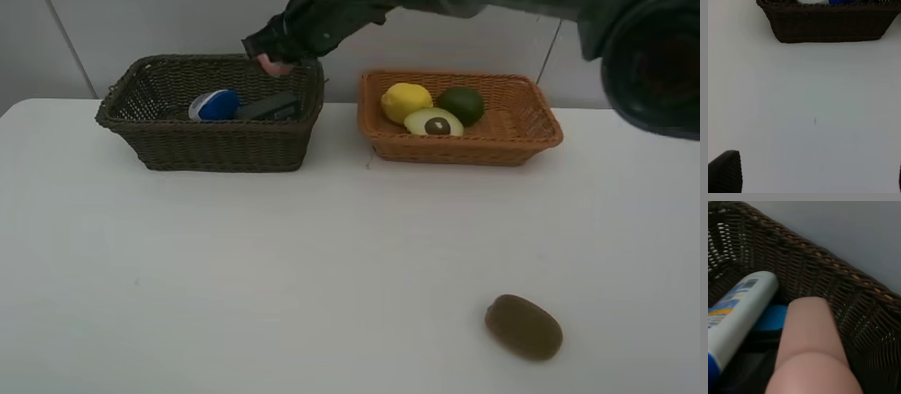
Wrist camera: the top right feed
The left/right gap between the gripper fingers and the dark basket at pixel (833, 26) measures 0.036m to the right.
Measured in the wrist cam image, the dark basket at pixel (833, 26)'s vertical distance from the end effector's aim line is 0.014m up.
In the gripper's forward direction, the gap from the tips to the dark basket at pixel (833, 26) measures 0.416m.
